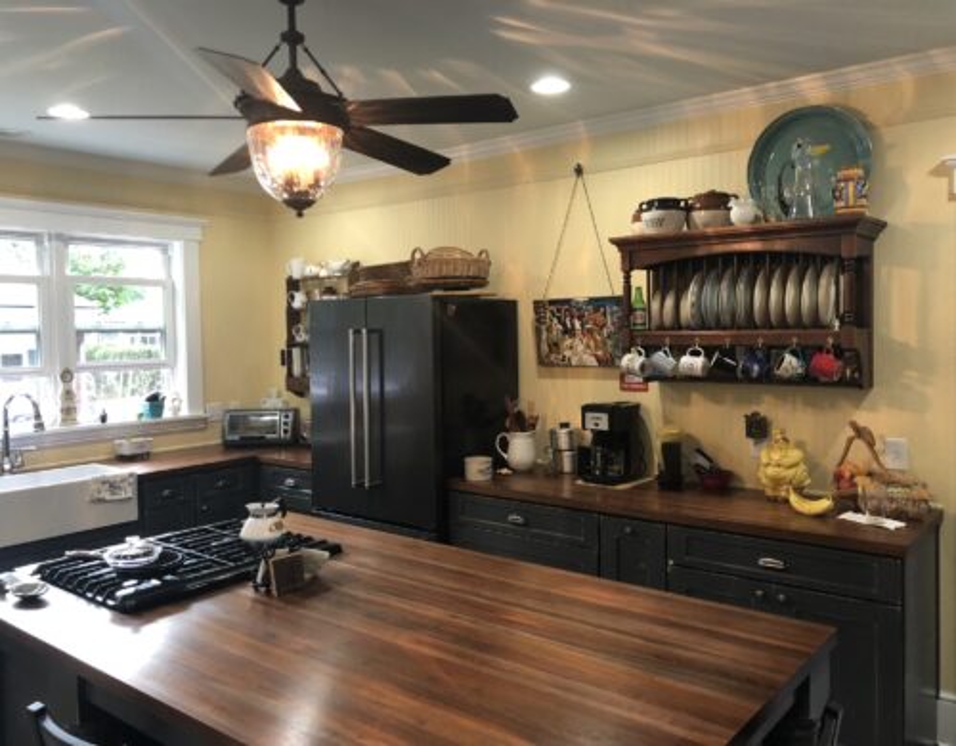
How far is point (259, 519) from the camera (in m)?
2.137
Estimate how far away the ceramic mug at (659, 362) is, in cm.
333.2
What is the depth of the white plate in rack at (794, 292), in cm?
299.6
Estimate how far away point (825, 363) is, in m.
2.916
